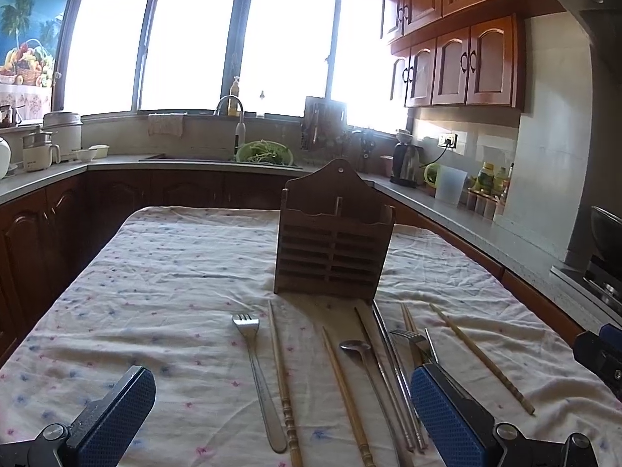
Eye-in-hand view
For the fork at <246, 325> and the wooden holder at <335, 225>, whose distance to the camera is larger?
the wooden holder
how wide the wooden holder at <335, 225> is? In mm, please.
roughly 144 mm
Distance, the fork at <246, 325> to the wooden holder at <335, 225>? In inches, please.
roughly 6.5 in
